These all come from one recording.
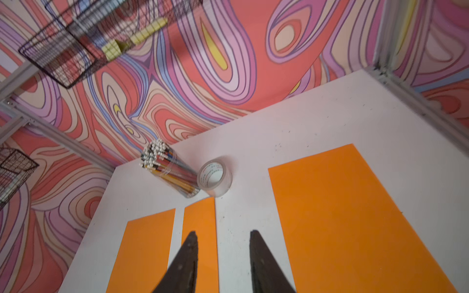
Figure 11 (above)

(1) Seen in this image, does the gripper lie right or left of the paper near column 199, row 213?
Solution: right
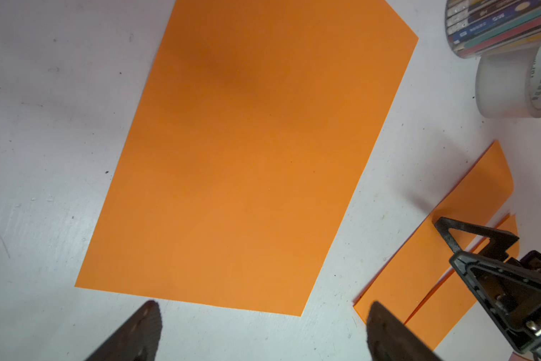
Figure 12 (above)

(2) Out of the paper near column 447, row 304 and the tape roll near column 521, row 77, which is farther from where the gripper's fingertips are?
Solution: paper
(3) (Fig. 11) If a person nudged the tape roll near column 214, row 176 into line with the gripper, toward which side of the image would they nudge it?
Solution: right
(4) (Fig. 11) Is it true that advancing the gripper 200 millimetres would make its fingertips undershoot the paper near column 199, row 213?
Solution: Yes
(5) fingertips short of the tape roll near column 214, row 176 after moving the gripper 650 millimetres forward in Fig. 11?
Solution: No
